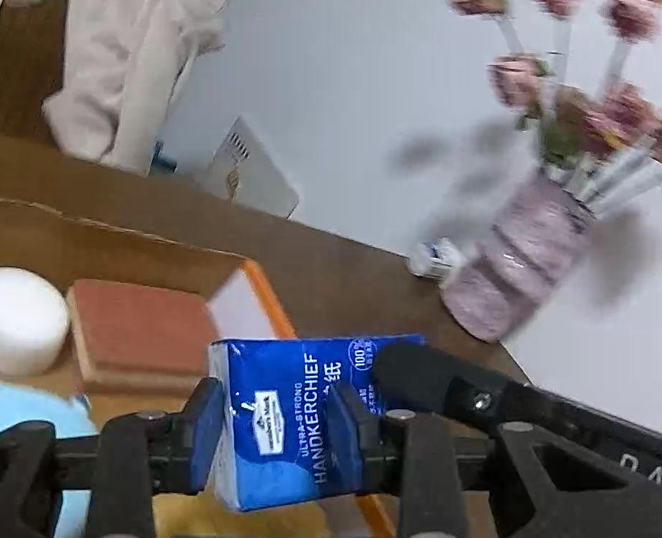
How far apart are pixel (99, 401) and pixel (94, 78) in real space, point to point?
75.7 cm
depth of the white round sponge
25.3 cm
